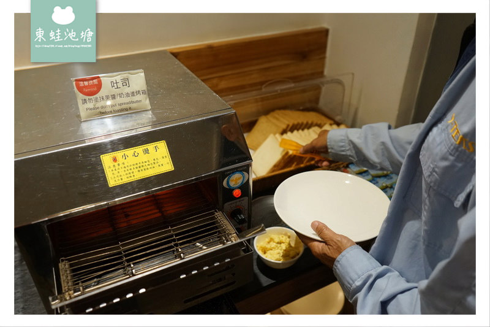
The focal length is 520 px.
Between the shirt cuff at (353, 267) and the small white bowl at (278, 232), the one lying at greater depth is the small white bowl.
Between point (103, 174) and the white ceramic plate at (331, 203), the object deeper in the scene is the white ceramic plate at (331, 203).
Point (384, 76) appears at a camera distance of 148.8 centimetres.
Looking through the camera, point (408, 44) is about 138.0 centimetres away.
Along the camera's viewing axis, point (365, 226) is 103.0 centimetres out.
